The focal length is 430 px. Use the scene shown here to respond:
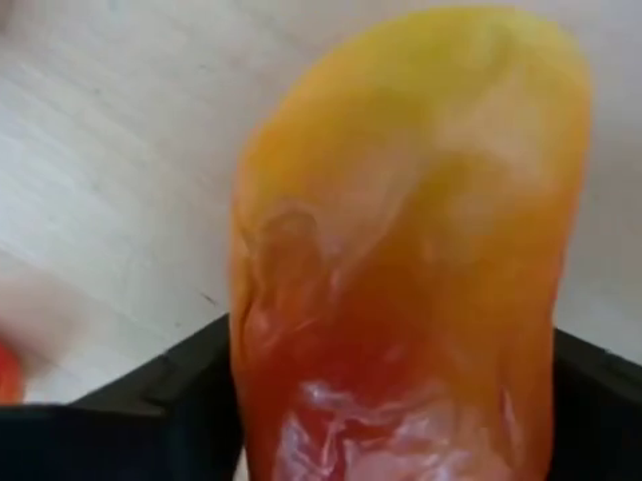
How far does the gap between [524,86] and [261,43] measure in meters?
0.05

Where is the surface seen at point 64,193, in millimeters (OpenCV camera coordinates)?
(-60, -11, 101)

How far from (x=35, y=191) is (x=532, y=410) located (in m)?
0.11

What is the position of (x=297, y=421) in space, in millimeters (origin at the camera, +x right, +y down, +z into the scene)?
(-3, 25, 60)

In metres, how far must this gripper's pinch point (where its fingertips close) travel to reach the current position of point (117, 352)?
0.07

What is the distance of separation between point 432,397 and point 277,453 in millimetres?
23

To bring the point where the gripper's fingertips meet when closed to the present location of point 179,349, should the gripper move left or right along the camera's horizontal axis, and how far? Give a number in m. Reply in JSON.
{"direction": "left", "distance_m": 0.036}

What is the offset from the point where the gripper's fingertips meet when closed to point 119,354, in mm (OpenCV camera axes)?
(-67, 13, 10)

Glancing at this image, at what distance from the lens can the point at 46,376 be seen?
0.12 metres

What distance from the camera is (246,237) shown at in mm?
66

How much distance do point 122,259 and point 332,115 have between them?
7.1cm

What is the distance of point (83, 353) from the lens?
0.394 ft

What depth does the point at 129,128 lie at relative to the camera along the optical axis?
9.3cm

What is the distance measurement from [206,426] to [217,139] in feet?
0.19

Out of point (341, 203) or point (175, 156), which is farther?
point (175, 156)

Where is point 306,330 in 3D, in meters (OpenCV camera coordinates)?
(-0.002, 0.013, 0.061)

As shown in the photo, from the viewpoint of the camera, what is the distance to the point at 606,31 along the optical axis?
0.260ft

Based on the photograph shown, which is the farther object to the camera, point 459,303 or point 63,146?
point 63,146

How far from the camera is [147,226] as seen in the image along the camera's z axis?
103 mm

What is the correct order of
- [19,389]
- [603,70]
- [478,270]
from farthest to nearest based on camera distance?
[19,389] > [603,70] > [478,270]

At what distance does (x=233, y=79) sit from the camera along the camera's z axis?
3.45 inches

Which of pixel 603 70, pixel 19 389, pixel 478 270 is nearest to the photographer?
pixel 478 270

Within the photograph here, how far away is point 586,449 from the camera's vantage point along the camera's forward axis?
2.57 inches

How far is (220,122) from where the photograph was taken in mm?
91

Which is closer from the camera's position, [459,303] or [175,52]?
[459,303]

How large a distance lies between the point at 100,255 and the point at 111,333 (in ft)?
0.08

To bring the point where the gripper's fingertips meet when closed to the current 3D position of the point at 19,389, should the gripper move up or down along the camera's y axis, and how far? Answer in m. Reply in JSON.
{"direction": "down", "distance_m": 0.018}
